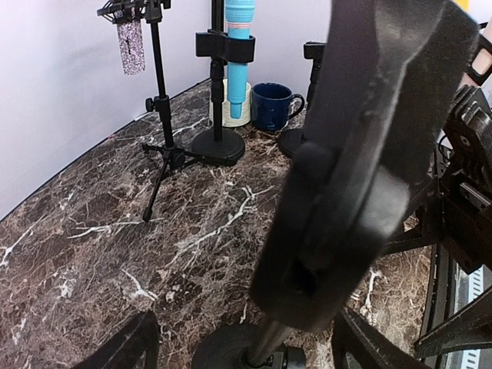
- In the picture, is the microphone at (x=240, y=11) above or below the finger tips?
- Above.
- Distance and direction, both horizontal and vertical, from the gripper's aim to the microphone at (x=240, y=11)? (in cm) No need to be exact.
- Left: 0 cm; up: 18 cm.
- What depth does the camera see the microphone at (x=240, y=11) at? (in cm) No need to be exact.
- ~32 cm.
